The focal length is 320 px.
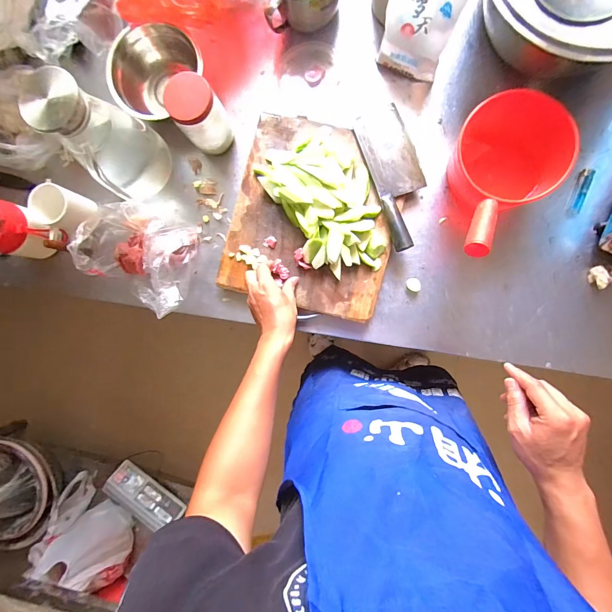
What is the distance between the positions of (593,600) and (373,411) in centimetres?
29.7

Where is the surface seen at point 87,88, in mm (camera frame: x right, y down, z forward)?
(-495, -493, 725)

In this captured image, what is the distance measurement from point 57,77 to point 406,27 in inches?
21.71

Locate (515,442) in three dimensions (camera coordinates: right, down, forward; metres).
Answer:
(0.274, 0.179, 0.419)

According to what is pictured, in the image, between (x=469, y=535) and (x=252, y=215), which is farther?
(x=252, y=215)

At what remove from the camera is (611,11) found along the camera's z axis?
485 mm

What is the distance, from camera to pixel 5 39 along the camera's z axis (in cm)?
61.1

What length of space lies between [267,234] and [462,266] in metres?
0.378

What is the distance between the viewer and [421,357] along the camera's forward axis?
131.6cm

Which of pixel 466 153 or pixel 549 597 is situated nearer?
pixel 549 597

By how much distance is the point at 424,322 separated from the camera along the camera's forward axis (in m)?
0.623

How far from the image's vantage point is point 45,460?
1.270m

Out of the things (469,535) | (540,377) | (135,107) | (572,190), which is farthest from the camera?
(540,377)

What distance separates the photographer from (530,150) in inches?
21.53

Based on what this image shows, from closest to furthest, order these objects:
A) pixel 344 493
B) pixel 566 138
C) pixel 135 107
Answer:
pixel 344 493, pixel 566 138, pixel 135 107

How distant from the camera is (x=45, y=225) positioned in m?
0.621

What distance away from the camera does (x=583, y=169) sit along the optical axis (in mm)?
583

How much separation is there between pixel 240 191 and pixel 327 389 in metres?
0.422

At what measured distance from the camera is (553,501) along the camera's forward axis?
1.263 feet

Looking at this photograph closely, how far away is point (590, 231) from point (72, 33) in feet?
3.302

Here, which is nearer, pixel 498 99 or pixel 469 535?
pixel 469 535

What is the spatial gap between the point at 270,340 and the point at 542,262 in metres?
0.526

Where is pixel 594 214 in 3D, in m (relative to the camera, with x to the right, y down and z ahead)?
(0.527, -0.168, 0.585)
